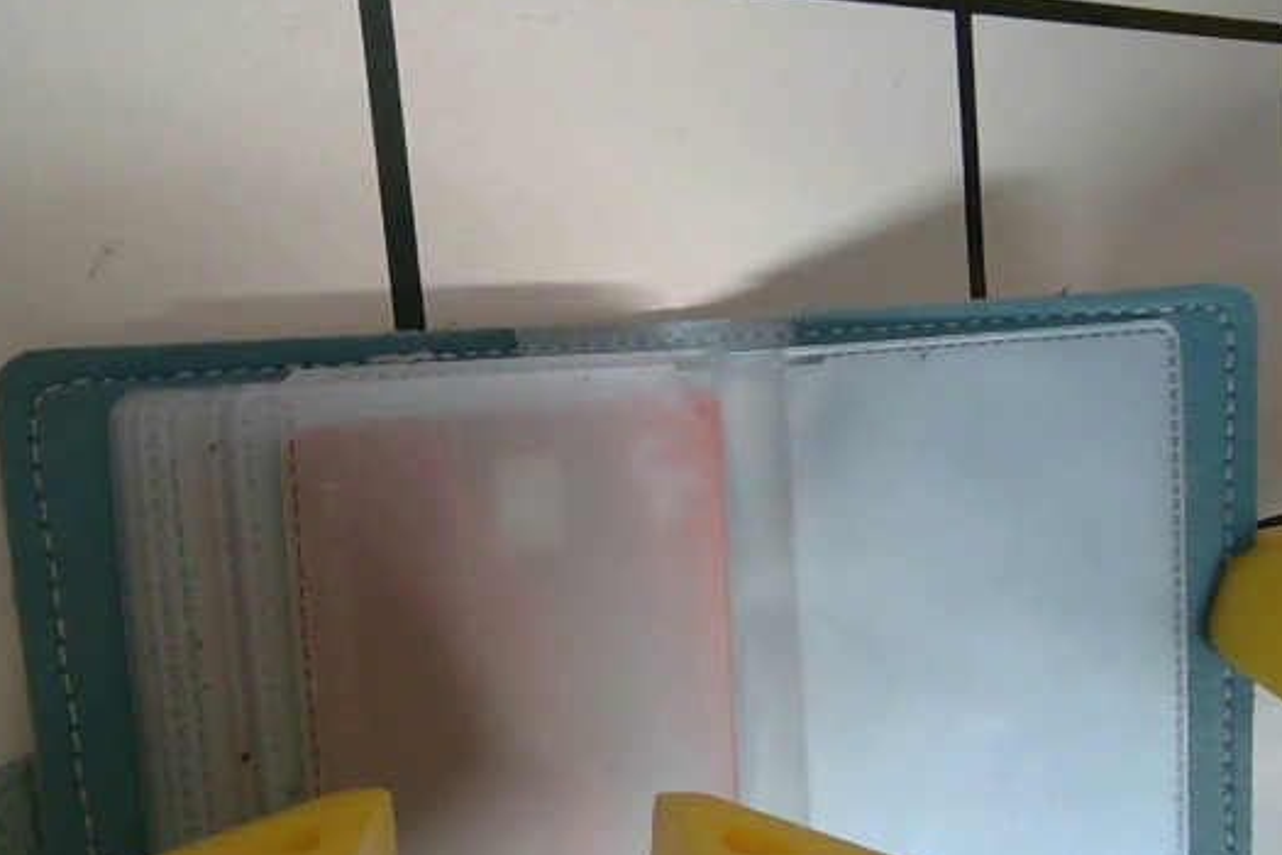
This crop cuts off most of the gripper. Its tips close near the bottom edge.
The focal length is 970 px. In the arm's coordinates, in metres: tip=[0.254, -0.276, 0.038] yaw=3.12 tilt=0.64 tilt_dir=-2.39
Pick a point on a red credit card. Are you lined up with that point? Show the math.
Red credit card: pixel (516, 626)
Going straight down, the gripper lands at: (463, 790)
Offset right in the image ≈ 0.007 m
Offset up in the image ≈ 0.018 m
Image right, in the arm's axes = (cos(yaw), sin(yaw)) = (cos(3.12), sin(3.12)) = (-1.000, 0.022)
Image up, in the arm's axes = (-sin(yaw), cos(yaw)) = (-0.022, -1.000)
Move = offset right * image right + offset up * image up = 0.007 * (-1.000, 0.022) + 0.018 * (-0.022, -1.000) = (-0.007, -0.018) m
Target = tip + move = (0.254, -0.276) + (-0.007, -0.018) = (0.247, -0.294) m
Length of the move = sqrt((-0.007)^2 + (-0.018)^2) = 0.019 m
Lined up (within 0.02 m)? 0.019 < 0.02, so yes
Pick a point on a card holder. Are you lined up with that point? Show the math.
Card holder: pixel (1004, 626)
Going straight down, the gripper lands at: (463, 790)
Offset right in the image ≈ 0.075 m
Offset up in the image ≈ 0.015 m
Image right, in the arm's axes = (cos(yaw), sin(yaw)) = (cos(3.12), sin(3.12)) = (-1.000, 0.022)
Image up, in the arm's axes = (-sin(yaw), cos(yaw)) = (-0.022, -1.000)
Move = offset right * image right + offset up * image up = 0.075 * (-1.000, 0.022) + 0.015 * (-0.022, -1.000) = (-0.075, -0.013) m
Target = tip + move = (0.254, -0.276) + (-0.075, -0.013) = (0.179, -0.289) m
Length of the move = sqrt((-0.075)^2 + (-0.013)^2) = 0.076 m
Lined up (within 0.02 m)? 0.076 >= 0.02, so no
